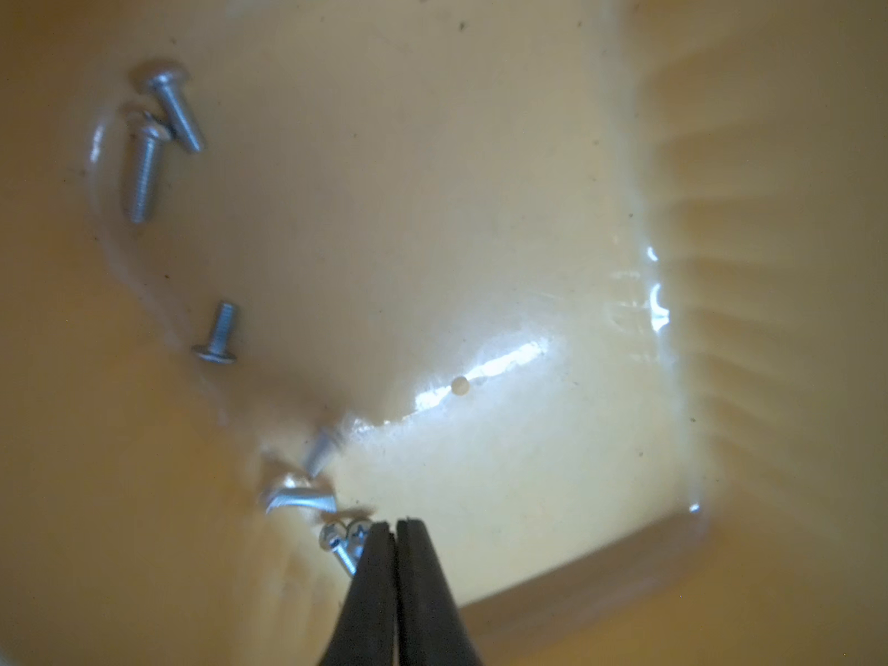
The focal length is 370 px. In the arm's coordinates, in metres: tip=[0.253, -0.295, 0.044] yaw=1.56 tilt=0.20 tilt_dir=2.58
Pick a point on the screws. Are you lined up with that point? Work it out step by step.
Screws: pixel (142, 173)
Where the gripper would land: (379, 461)
Gap right in the image ≈ -0.058 m
Gap up in the image ≈ 0.083 m
Image right, in the arm's axes = (cos(yaw), sin(yaw)) = (cos(1.56), sin(1.56)) = (0.011, 1.000)
Image up, in the arm's axes = (-sin(yaw), cos(yaw)) = (-1.000, 0.011)
Move = gap right * image right + gap up * image up = -0.058 * (0.011, 1.000) + 0.083 * (-1.000, 0.011) = (-0.084, -0.057) m
Goal = tip + move = (0.253, -0.295) + (-0.084, -0.057) = (0.169, -0.352) m
Distance to move = sqrt((-0.084)^2 + (-0.057)^2) = 0.102 m
Lined up (within 0.02 m)? 0.102 >= 0.02, so no
